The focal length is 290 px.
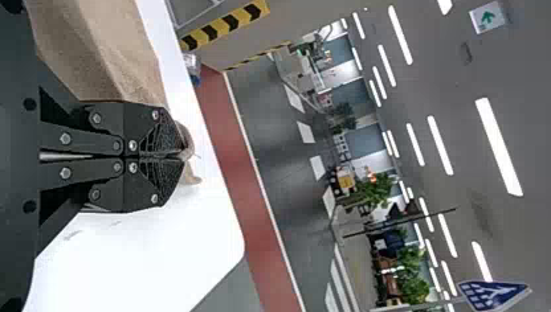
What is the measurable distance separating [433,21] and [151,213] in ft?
16.14

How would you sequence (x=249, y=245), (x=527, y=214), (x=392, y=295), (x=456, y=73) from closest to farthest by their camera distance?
(x=249, y=245) < (x=527, y=214) < (x=456, y=73) < (x=392, y=295)

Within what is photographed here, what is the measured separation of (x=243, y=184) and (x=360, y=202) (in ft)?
21.29

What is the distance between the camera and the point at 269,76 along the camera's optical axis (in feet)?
18.39

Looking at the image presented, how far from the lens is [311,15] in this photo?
2451 mm

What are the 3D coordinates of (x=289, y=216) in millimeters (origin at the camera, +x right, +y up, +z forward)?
(182, -788, 3768)

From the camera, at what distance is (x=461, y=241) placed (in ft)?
21.66

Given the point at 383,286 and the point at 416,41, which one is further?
the point at 383,286

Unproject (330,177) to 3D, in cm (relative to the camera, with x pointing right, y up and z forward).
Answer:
(175.5, -69.6, 917.3)

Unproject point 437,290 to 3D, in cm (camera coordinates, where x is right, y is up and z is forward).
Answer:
(653.6, -541.9, 1141.1)

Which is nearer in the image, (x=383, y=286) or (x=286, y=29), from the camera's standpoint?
(x=286, y=29)

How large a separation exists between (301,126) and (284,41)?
443.0 centimetres

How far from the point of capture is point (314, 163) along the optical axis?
7.18 m

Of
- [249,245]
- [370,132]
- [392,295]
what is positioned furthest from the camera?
[370,132]

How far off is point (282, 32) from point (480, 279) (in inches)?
268.57

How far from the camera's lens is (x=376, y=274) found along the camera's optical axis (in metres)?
11.36

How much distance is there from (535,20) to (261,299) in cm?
311.5

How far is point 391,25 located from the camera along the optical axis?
6500 mm

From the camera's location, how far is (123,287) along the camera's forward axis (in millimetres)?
294

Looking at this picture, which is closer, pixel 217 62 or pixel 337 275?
pixel 217 62

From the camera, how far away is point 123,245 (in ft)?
1.02

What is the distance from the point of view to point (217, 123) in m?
2.62

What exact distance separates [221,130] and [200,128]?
84.35 inches
